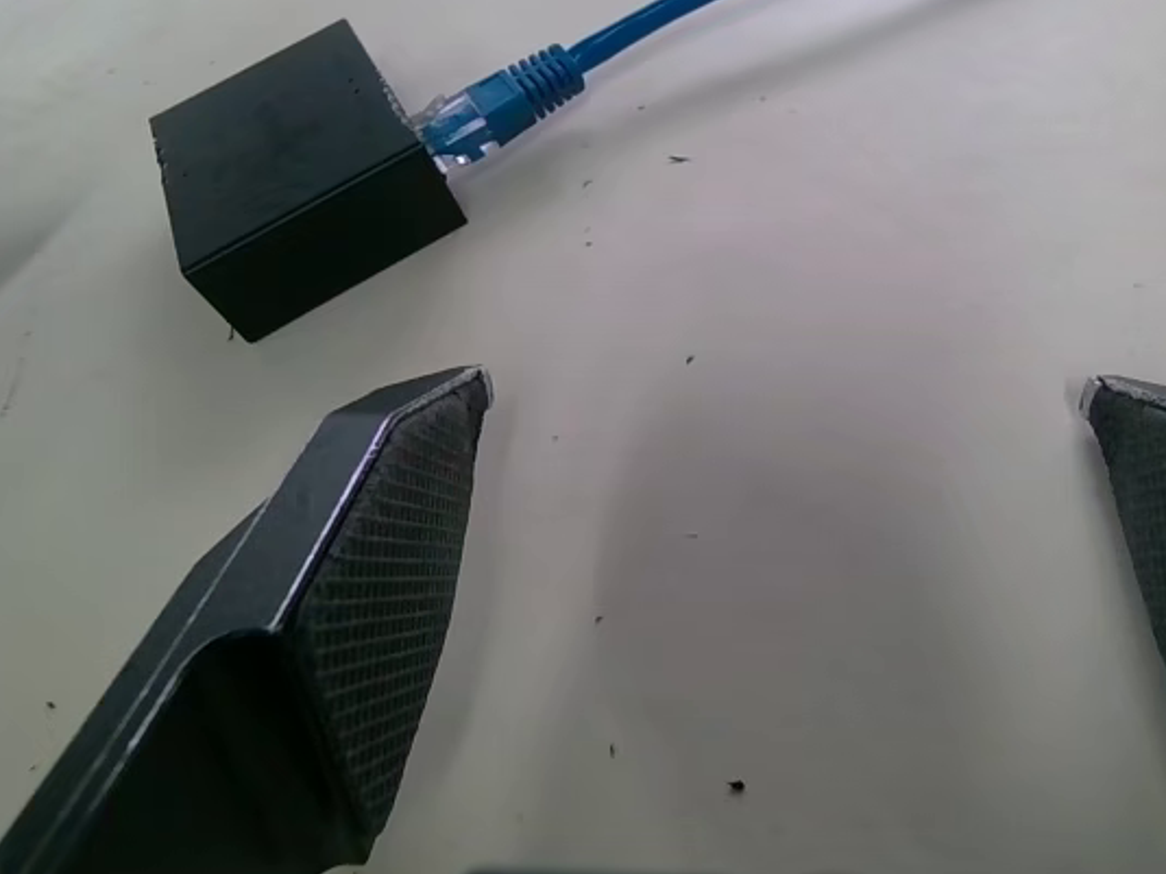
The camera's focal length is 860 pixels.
Q: Find the depth of the small black box.
A: 256 millimeters B: 132 millimeters
A: B
Q: For a two-finger grasp, how wide is the small black box?
A: 162 millimeters B: 40 millimeters C: 81 millimeters
A: B
